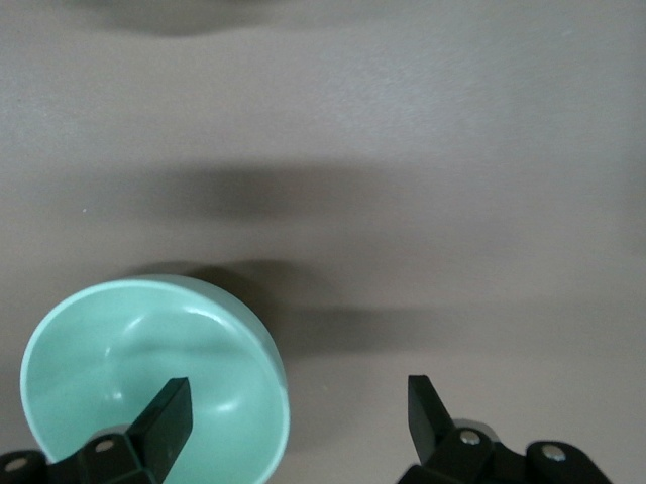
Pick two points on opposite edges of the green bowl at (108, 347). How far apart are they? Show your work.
Actual size ≈ 13.4 cm
Edges: (21, 379), (285, 379)
Apparent size = 285 - 21 = 264 px
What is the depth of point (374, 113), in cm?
20.2
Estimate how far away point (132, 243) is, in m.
0.225
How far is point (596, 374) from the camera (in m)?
0.230
